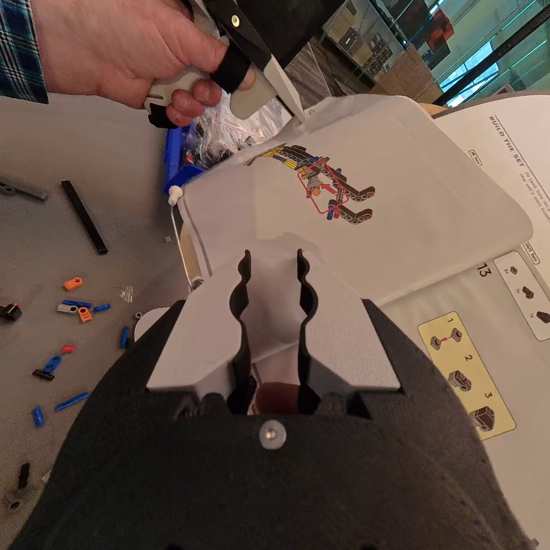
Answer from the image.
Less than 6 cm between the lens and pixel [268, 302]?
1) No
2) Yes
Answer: 1) No
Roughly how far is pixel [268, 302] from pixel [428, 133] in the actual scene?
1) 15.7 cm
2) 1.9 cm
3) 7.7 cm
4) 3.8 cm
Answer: 1) 15.7 cm
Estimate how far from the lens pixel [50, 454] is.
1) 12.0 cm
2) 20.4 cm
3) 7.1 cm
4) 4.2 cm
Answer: 2) 20.4 cm
